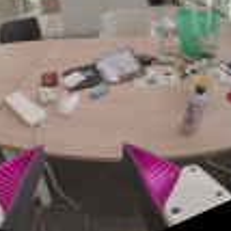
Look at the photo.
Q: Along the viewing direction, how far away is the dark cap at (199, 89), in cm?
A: ~50.9 centimetres
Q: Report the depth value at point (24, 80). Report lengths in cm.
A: ~88.4 centimetres
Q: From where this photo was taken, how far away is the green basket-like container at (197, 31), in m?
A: ~0.921 metres
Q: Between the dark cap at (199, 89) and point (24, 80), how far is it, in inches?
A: ~32.0 inches
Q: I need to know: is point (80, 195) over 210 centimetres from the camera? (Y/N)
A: N
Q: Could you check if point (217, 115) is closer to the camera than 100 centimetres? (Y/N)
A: Y
